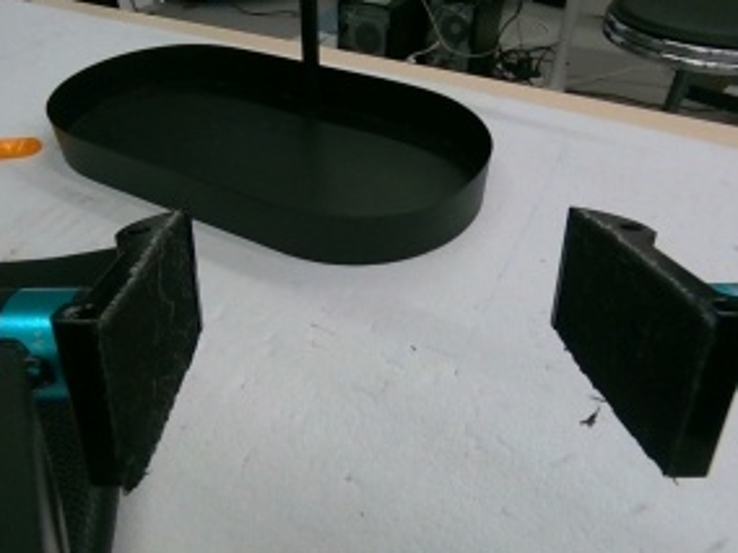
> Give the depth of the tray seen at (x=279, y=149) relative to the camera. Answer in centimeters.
36.8
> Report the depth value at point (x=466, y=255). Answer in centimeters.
29.0
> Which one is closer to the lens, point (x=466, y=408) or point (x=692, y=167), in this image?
point (x=466, y=408)
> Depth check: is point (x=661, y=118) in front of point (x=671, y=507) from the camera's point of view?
no
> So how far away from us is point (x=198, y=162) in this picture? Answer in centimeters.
35.6
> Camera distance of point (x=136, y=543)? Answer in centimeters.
17.8
